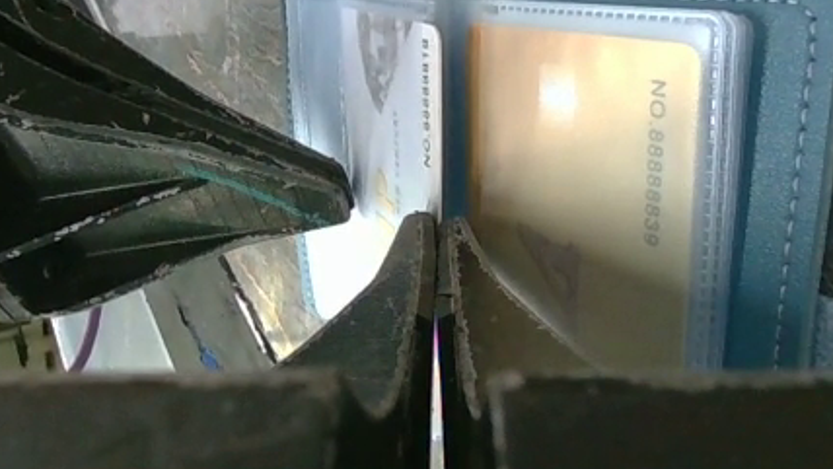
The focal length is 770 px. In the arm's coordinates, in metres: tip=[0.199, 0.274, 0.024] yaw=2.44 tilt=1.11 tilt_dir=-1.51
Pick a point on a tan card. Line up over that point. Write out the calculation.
Tan card: pixel (590, 191)
Where the gripper would land: (498, 219)
Gap right in the image ≈ 0.034 m
Gap up in the image ≈ 0.014 m
Image right, in the arm's axes = (cos(yaw), sin(yaw)) = (cos(2.44), sin(2.44)) = (-0.764, 0.645)
Image up, in the arm's axes = (-sin(yaw), cos(yaw)) = (-0.645, -0.764)
Move = gap right × image right + gap up × image up = 0.034 × (-0.764, 0.645) + 0.014 × (-0.645, -0.764) = (-0.035, 0.011) m
Goal = tip + move = (0.199, 0.274) + (-0.035, 0.011) = (0.164, 0.285) m
Distance to move = √((-0.035)² + 0.011²) = 0.037 m
Lined up to begin with (within 0.02 m)? 0.037 ≥ 0.02, so no
